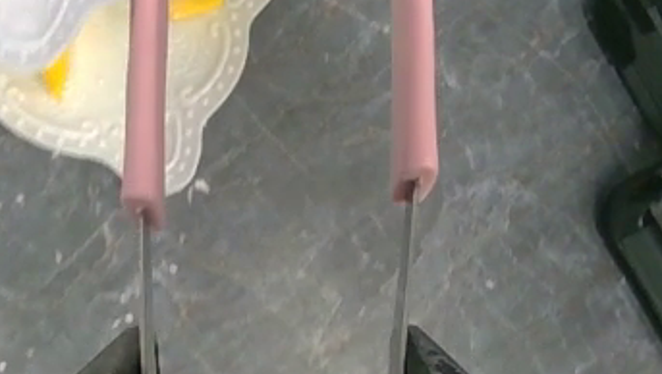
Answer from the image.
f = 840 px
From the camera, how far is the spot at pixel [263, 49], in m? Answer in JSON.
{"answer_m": 0.420}
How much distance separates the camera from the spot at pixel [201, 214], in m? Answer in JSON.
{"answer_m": 0.402}
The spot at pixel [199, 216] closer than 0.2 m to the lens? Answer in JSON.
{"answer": false}
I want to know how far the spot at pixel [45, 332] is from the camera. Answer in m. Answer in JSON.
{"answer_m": 0.376}
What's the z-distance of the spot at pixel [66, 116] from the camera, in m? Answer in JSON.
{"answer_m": 0.375}
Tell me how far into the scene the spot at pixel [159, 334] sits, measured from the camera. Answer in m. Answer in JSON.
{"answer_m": 0.390}
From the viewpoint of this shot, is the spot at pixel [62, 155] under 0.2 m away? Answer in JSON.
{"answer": false}
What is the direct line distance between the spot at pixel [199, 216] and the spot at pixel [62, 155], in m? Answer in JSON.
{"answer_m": 0.071}
